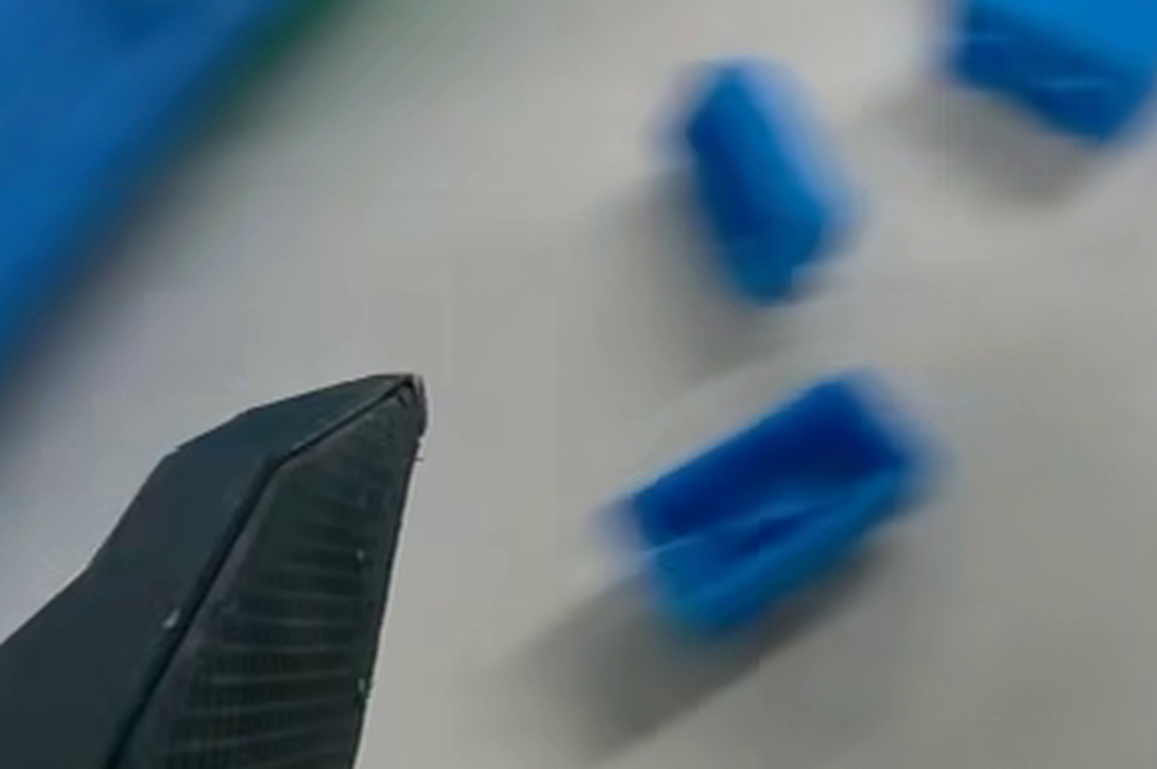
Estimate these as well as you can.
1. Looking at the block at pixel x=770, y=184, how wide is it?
2.0 cm
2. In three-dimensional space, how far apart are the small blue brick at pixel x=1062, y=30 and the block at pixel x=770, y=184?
4.9 cm
